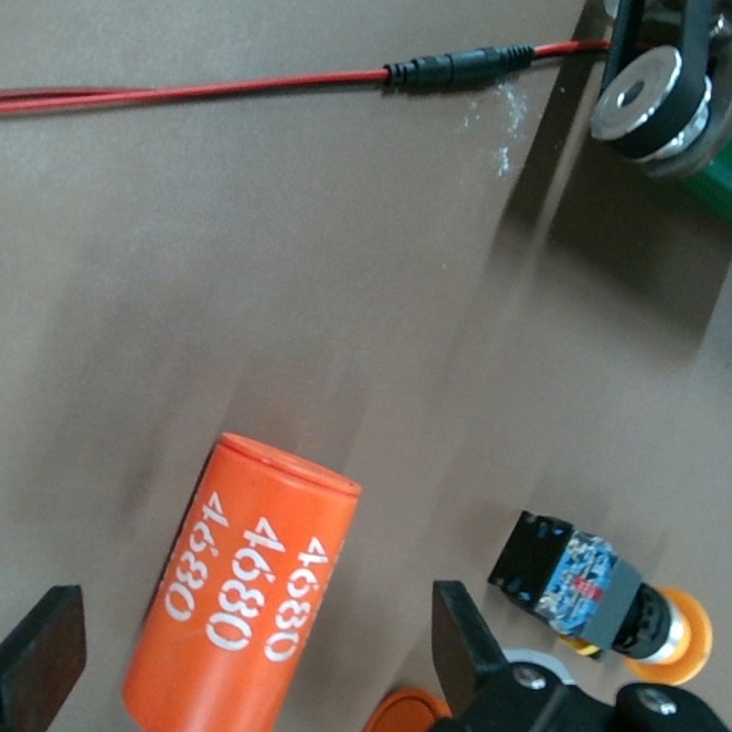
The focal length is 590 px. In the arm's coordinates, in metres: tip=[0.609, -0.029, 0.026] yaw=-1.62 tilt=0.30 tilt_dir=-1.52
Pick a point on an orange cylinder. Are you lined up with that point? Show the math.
Orange cylinder: pixel (243, 607)
Spot straight below the gripper: (262, 596)
Offset right in the picture ≈ -0.007 m
Offset up in the picture ≈ 0.001 m
Picture right, in the arm's axes = (cos(yaw), sin(yaw)) = (cos(-1.62), sin(-1.62)) = (-0.049, -0.999)
Picture up, in the arm's axes = (-sin(yaw), cos(yaw)) = (0.999, -0.049)
Move = offset right · picture right + offset up · picture up = -0.007 · (-0.049, -0.999) + 0.001 · (0.999, -0.049) = (0.001, 0.007) m
Target = tip + move = (0.609, -0.029) + (0.001, 0.007) = (0.610, -0.022) m
Length of the move = √(0.001² + 0.007²) = 0.007 m
Lined up (within 0.02 m)? 0.007 < 0.02, so yes
